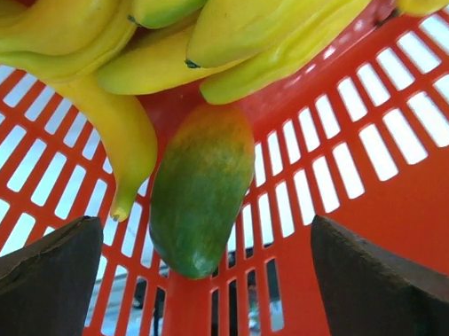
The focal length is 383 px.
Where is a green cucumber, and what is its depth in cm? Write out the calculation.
Pixel: (201, 186)
Opposite edges: (157, 172), (241, 204)
Size in pixels = sqrt((241 - 157)^2 + (204 - 172)^2) = 90 px
Physical size: about 5.7 cm
Distance = focal length * physical size / size in pixels = 383 * 5.7 / 90 = 24.3 cm
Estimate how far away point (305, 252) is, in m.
0.206
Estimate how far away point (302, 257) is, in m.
0.206
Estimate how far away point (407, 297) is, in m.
0.075
